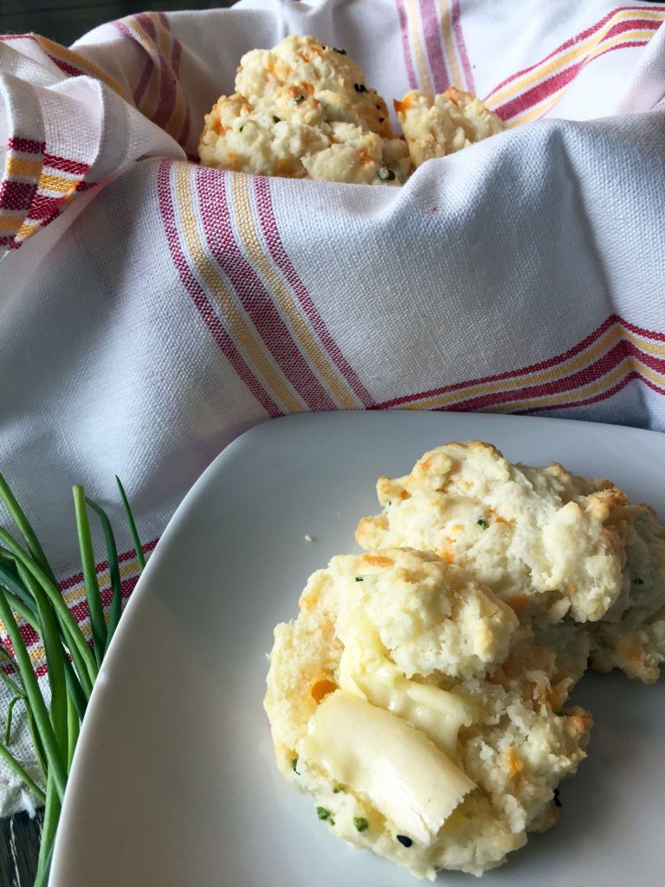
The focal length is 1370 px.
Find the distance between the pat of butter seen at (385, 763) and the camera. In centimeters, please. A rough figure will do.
Roughly 27 cm.
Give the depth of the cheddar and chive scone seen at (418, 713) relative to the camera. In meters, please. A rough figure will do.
That's 0.28 m.
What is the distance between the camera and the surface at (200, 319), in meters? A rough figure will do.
0.35 m, roughly.
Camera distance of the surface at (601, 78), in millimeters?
Somewhere near 388 mm.
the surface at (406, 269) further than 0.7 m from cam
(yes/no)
no
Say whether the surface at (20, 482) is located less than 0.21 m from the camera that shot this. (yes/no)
no
